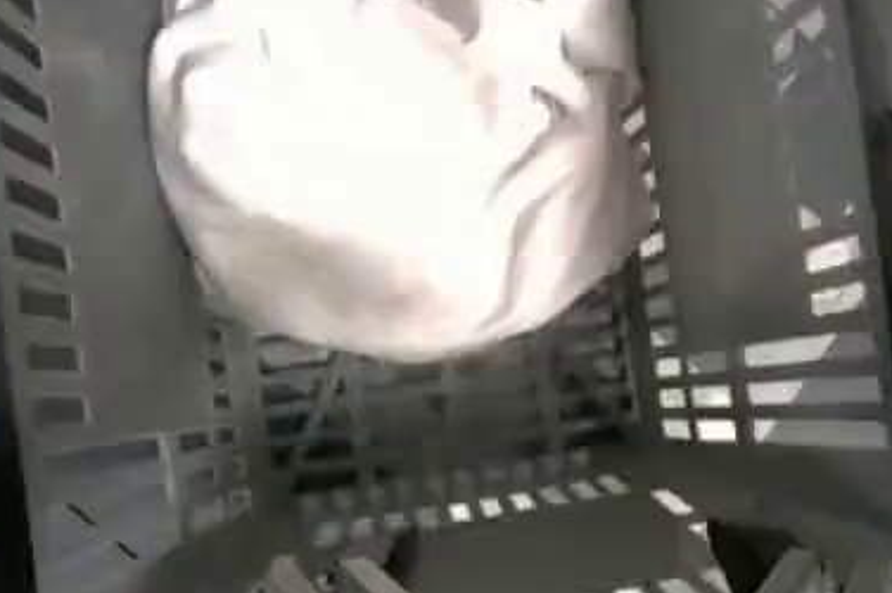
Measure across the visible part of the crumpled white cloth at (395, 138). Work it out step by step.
Physical size ≈ 22.4 cm
Opposite edges: (150, 138), (627, 138)
Size in the image = 627 - 150 = 477 px
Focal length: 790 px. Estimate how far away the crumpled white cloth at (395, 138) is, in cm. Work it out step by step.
Distance = focal length * physical size / size in the image = 790 * 22.4 / 477 = 37.1 cm
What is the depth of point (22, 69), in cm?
24.9
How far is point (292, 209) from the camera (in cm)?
34.4
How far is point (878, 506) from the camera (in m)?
0.268
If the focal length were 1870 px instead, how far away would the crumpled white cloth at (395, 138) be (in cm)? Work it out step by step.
Distance = focal length * physical size / size in the image = 1870 * 22.4 / 477 = 87.8 cm
